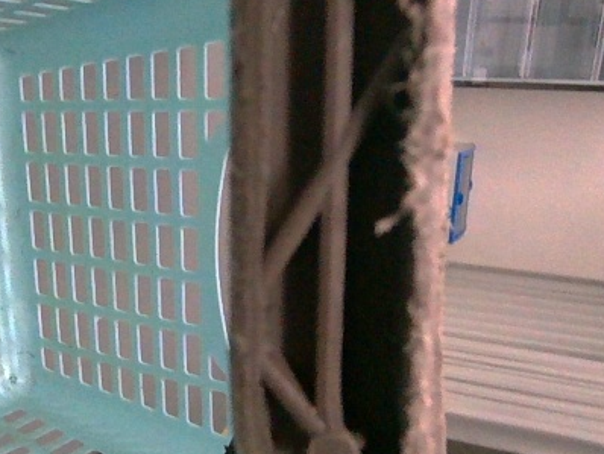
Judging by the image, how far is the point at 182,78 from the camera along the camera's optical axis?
0.275m

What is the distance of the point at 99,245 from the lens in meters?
0.321

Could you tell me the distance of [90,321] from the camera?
333 millimetres

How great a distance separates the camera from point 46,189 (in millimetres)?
330

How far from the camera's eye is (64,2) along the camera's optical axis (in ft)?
0.838

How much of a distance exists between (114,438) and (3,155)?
170 millimetres

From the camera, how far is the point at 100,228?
31.8 centimetres

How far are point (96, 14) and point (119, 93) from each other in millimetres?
38

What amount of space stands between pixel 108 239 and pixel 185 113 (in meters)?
0.086

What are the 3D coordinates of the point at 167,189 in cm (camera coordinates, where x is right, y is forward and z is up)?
(-6.6, 29.4, 1.8)

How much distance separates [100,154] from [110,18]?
2.72 inches

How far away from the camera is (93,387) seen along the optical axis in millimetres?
340

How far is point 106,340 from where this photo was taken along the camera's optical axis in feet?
1.082

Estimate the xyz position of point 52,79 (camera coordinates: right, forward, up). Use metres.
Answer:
(-0.130, 0.309, 0.077)

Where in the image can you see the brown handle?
[292,186]
